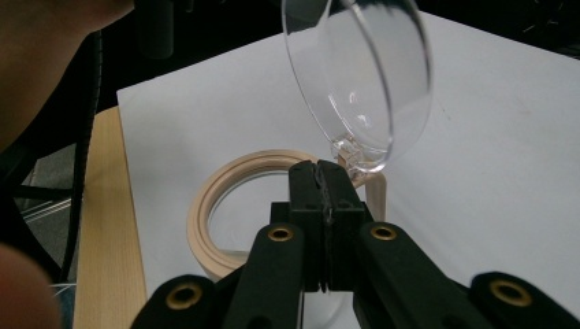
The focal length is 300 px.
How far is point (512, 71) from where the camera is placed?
1.127ft

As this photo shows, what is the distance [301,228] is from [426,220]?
7.31 inches

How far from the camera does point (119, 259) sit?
247 millimetres

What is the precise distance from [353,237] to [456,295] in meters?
0.028

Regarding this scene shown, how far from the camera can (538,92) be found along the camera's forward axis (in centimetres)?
31.2

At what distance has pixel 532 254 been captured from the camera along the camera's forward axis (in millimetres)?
201

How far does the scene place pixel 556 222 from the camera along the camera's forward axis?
0.214 m

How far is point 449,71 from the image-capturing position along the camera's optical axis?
360mm

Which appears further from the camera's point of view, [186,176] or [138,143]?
[138,143]

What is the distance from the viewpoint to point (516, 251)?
0.204m

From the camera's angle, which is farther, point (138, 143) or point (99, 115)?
point (99, 115)

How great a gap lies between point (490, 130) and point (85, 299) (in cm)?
38.2

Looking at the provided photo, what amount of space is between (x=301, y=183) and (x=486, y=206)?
0.205 m

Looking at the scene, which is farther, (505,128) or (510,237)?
(505,128)

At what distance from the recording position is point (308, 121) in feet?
1.104

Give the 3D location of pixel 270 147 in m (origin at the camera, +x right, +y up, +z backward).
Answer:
(-0.020, 0.018, -0.316)

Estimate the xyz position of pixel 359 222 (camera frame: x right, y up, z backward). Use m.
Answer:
(0.018, -0.015, -0.076)

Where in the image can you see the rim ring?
(205, 206)
